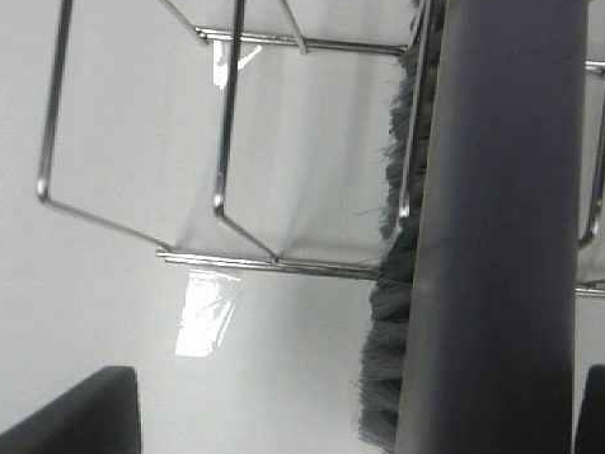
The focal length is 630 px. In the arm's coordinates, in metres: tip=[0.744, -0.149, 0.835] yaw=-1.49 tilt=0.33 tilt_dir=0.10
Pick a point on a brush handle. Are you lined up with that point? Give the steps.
Brush handle: pixel (498, 282)
Spot straight below the gripper: (353, 322)
Error right in the image: about 0.024 m
Error up in the image: about 0.025 m
Image right, in the arm's axes = (cos(yaw), sin(yaw)) = (cos(-1.49), sin(-1.49)) = (0.081, -0.997)
Image up, in the arm's axes = (-sin(yaw), cos(yaw)) = (0.997, 0.081)
Move = error right * image right + error up * image up = 0.024 * (0.081, -0.997) + 0.025 * (0.997, 0.081) = (0.027, -0.022) m
New position = tip + move = (0.744, -0.149) + (0.027, -0.022) = (0.771, -0.171) m
Distance to move = sqrt(0.027^2 + (-0.022)^2) = 0.035 m
Lined up (within 0.02 m)? 0.035 >= 0.02, so no
